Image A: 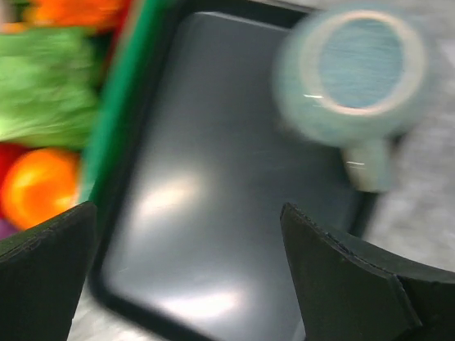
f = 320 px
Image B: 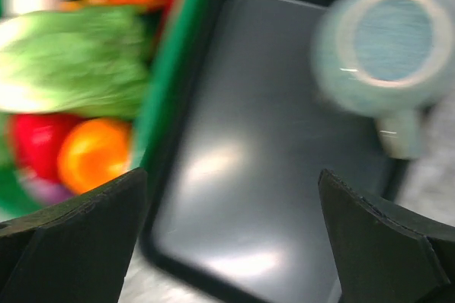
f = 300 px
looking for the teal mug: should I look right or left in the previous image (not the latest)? right
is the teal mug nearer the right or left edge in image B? right
